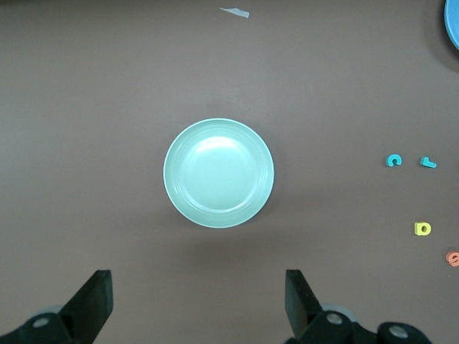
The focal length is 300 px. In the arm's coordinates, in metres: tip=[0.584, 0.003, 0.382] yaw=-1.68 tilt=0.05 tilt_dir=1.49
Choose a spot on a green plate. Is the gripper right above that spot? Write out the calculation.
Green plate: at (218, 167)
Spot straight below the gripper: (222, 180)
Error right in the image ≈ -0.008 m
Error up in the image ≈ 0.024 m
Image right, in the arm's axes = (cos(yaw), sin(yaw)) = (cos(-1.68), sin(-1.68)) = (-0.109, -0.994)
Image up, in the arm's axes = (-sin(yaw), cos(yaw)) = (0.994, -0.109)
Move = error right × image right + error up × image up = -0.008 × (-0.109, -0.994) + 0.024 × (0.994, -0.109) = (0.025, 0.005) m
New position = tip + move = (0.584, 0.003) + (0.025, 0.005) = (0.609, 0.008) m
Length of the move = √(0.025² + 0.005²) = 0.025 m
Lined up (within 0.02 m)? 0.025 ≥ 0.02, so no
